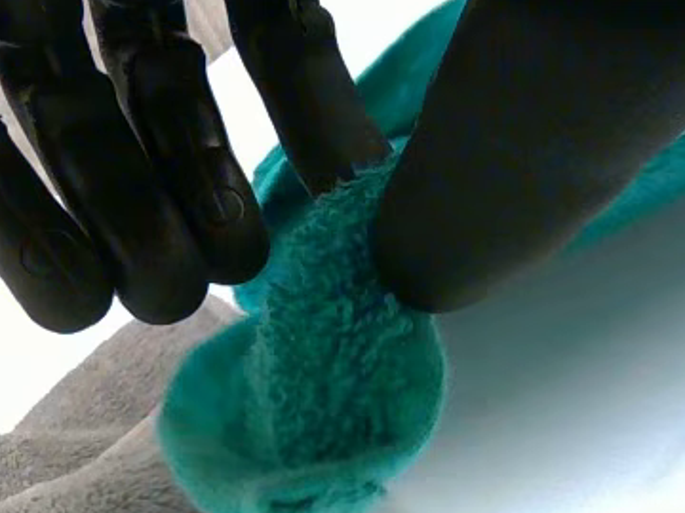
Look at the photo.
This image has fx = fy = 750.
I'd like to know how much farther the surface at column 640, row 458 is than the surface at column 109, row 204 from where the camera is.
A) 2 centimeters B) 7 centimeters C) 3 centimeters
B

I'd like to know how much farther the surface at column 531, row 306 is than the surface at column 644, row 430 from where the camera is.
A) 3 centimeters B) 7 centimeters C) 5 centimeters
C

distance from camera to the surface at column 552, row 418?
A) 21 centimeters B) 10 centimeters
A

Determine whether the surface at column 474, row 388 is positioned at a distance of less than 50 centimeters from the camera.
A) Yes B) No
A

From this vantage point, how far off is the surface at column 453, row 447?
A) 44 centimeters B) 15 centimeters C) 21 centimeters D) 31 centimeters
C

